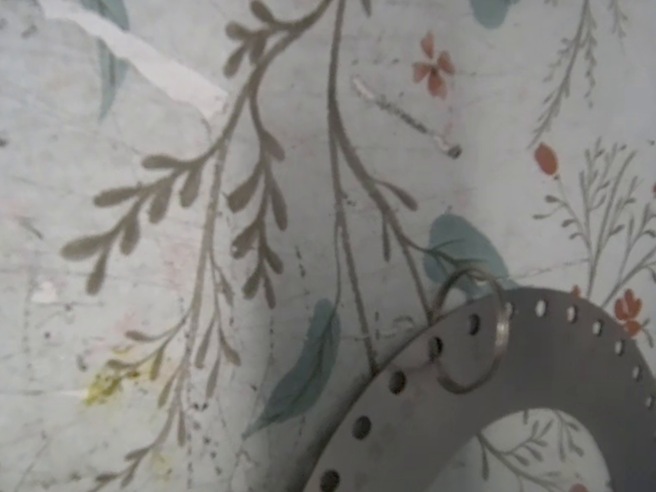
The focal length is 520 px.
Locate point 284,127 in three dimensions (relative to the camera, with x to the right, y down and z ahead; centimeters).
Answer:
(-0.8, -1.9, 9.3)

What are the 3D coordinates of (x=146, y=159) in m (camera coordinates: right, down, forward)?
(-0.029, -0.013, 0.081)

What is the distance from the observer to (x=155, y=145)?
81 millimetres

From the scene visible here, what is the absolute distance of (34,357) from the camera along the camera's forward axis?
0.07 meters

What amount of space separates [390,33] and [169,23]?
43 mm

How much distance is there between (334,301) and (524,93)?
0.06 meters

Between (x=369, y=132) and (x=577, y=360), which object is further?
(x=577, y=360)

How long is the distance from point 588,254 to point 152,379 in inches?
4.39

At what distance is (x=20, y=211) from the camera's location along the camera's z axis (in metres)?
0.07

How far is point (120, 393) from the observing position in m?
0.08

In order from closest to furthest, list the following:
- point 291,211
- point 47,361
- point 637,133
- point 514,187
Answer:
1. point 47,361
2. point 291,211
3. point 514,187
4. point 637,133

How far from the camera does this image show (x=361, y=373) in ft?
0.34

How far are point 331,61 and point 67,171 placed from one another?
5.0 centimetres

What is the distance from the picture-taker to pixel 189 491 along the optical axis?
0.281ft

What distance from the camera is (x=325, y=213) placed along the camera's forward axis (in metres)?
0.10

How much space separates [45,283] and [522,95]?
0.10m

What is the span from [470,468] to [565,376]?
1.34 inches

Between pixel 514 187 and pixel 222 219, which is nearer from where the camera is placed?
pixel 222 219

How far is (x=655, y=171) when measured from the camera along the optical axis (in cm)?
15.0

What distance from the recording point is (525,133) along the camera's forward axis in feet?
0.41

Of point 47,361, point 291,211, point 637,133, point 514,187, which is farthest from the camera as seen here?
point 637,133

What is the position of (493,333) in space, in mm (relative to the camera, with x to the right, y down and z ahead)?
(36, 19, 119)

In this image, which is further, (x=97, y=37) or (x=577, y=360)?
(x=577, y=360)
